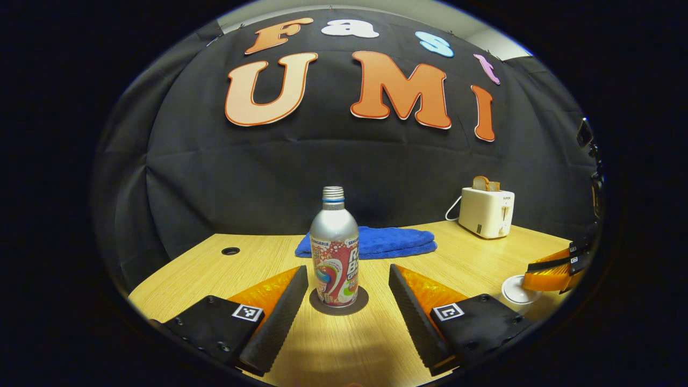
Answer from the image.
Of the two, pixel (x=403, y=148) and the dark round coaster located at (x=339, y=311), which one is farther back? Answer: pixel (x=403, y=148)
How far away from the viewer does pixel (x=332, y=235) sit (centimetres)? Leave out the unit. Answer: 18.0
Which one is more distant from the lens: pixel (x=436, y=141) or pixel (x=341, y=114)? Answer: pixel (x=436, y=141)
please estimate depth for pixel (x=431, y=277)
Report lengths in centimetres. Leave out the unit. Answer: 26.5
